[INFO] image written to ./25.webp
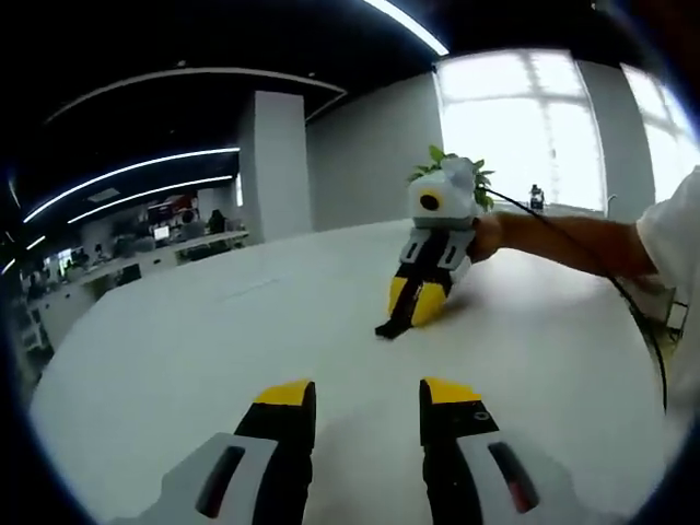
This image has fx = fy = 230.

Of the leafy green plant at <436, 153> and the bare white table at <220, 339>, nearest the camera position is the bare white table.
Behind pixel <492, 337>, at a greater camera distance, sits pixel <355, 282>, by 0.18 m.
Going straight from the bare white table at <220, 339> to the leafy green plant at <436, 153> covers 1.02 m.
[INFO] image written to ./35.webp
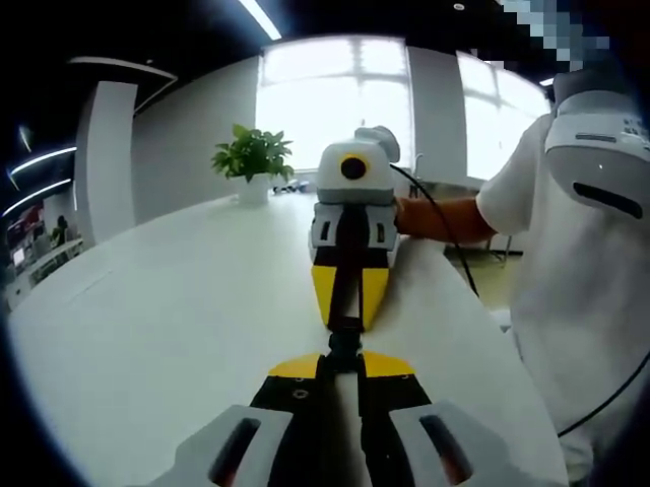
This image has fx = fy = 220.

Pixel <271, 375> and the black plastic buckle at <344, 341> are 0.06 m apart.
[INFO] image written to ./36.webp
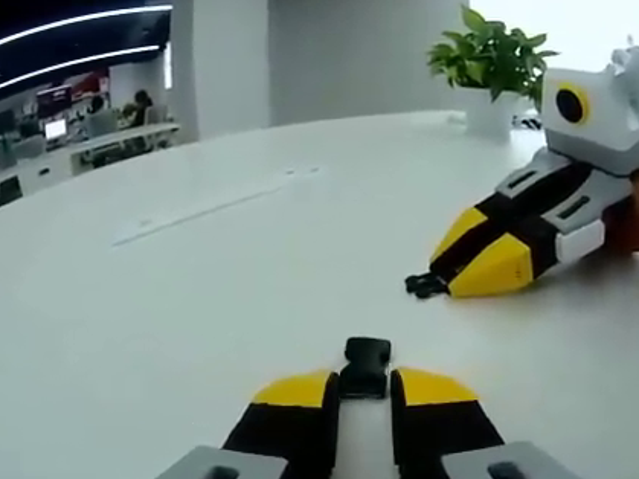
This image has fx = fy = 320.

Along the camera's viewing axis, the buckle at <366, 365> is 0.13 m out.
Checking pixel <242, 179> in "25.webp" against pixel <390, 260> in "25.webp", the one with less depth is pixel <390, 260> in "25.webp".
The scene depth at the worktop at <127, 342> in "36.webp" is 0.15 m.
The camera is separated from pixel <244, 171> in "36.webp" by 0.46 m.
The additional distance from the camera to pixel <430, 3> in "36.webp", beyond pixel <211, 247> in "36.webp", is 1.58 m.
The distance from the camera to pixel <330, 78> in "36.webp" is 2.75 m.
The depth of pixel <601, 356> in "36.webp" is 0.11 m.
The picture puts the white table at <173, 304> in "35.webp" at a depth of 0.18 m.
